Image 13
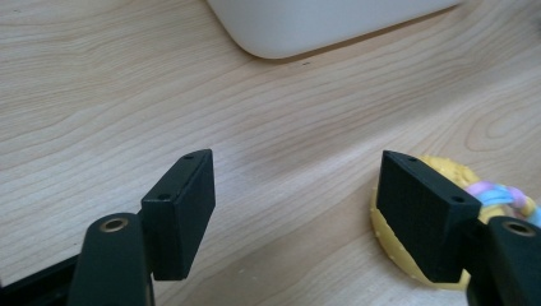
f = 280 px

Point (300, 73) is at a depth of 7.8 in.
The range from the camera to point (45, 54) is 7.1 in.
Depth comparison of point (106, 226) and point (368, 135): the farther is point (368, 135).
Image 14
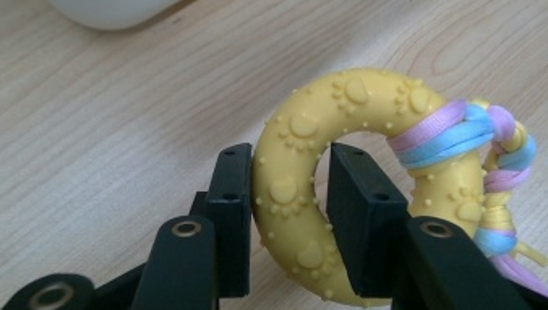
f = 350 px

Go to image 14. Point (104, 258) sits 5.7 in from the camera.
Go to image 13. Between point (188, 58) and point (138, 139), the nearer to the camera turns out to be point (138, 139).
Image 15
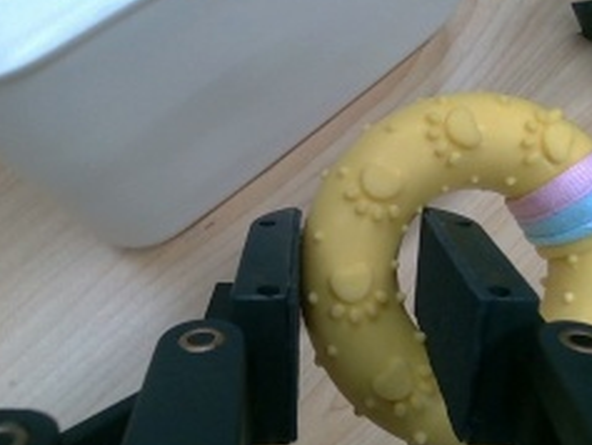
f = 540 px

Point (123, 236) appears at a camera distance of 9.7 in.
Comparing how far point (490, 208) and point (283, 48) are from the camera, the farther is point (490, 208).
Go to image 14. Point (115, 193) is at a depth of 6.1 in.
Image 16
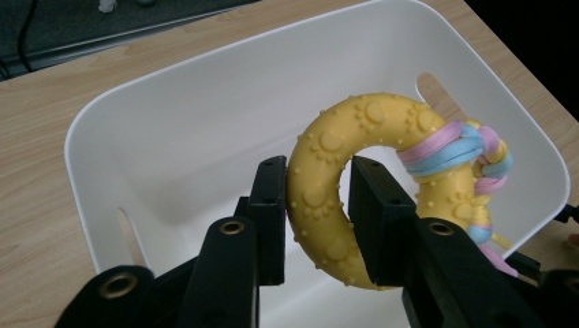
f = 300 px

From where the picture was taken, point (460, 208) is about 3.5 in away.
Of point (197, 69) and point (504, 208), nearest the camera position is point (197, 69).
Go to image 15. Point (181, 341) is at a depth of 2.7 in.
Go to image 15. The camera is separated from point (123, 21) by 5.7 in.
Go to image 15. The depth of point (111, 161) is 7.4 in.
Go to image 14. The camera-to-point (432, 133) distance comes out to 3.4 in.
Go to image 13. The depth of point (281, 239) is 5.7 in.
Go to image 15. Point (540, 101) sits 11.8 in from the camera.
